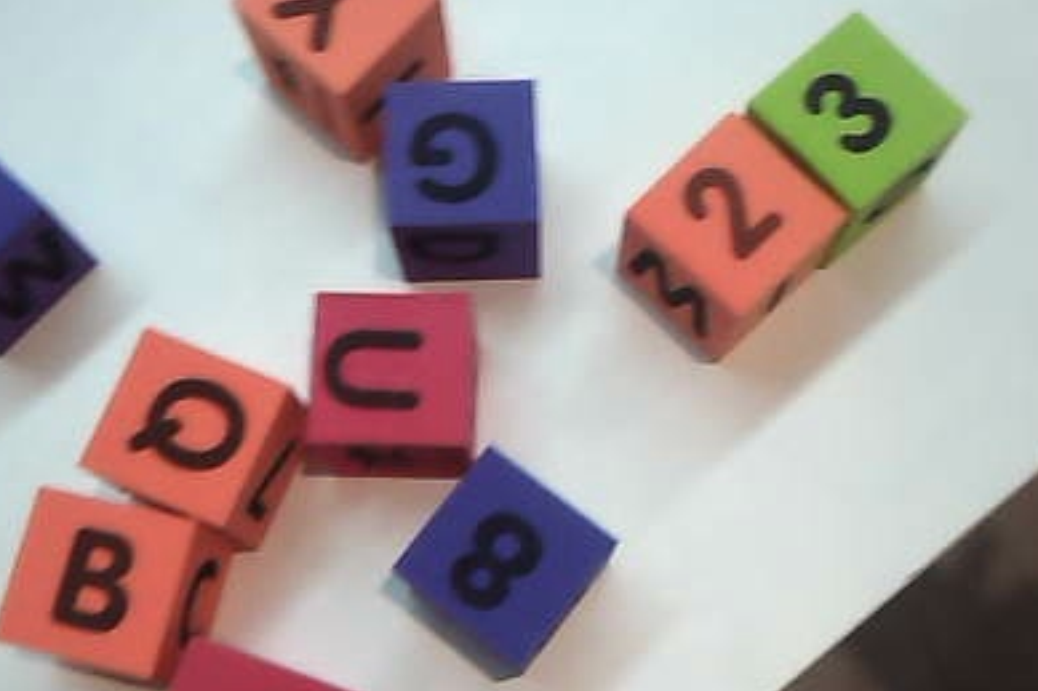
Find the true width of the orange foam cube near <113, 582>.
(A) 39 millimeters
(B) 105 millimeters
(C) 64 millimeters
(C)

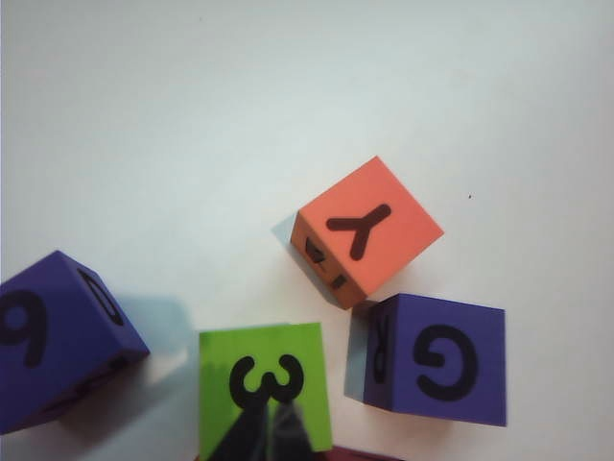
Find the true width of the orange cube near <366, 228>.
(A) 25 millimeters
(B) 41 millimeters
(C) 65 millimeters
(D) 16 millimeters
(C)

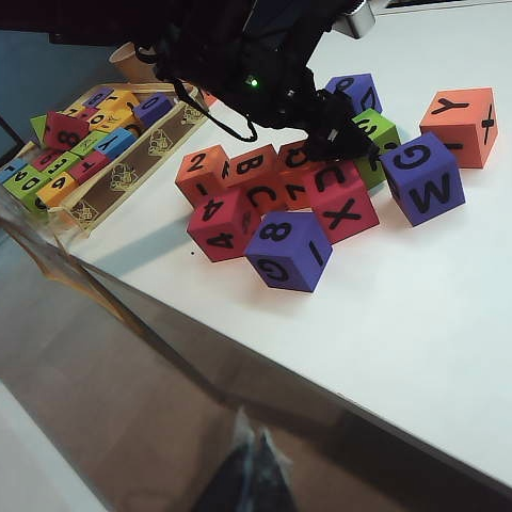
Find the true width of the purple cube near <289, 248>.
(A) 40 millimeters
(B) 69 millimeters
(B)

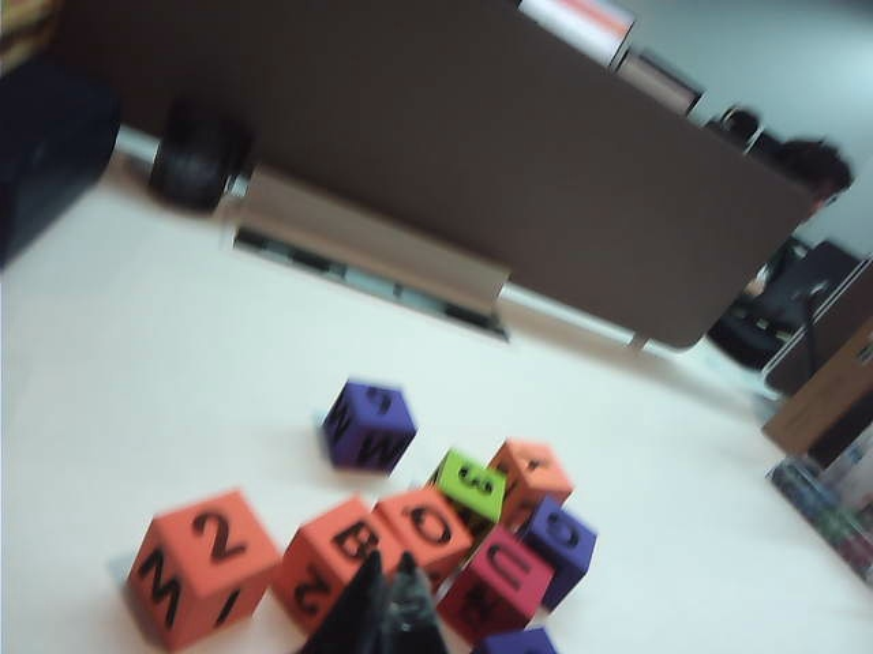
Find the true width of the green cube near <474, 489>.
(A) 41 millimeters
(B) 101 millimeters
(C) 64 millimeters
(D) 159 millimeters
(C)

